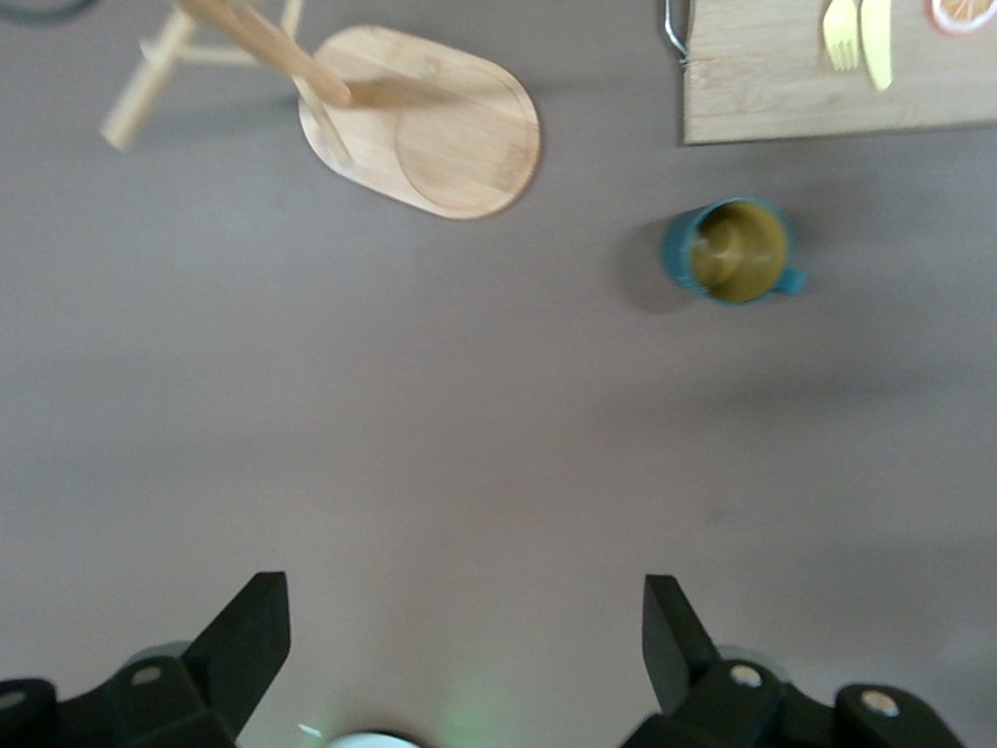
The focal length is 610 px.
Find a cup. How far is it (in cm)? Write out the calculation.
Position in the image: (728, 248)
Edges: (720, 201), (741, 304)
Size in the image = sqrt((741 - 720)^2 + (304 - 201)^2) = 105 px
Physical size ≈ 9.1 cm
Depth = focal length * physical size / size in the image = 610 * 9.1 / 105 = 52.9 cm
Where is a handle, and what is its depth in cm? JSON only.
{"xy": [309, 69], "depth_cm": 43.2}
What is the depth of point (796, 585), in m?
0.626
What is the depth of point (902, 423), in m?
0.582
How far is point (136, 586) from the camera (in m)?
0.664
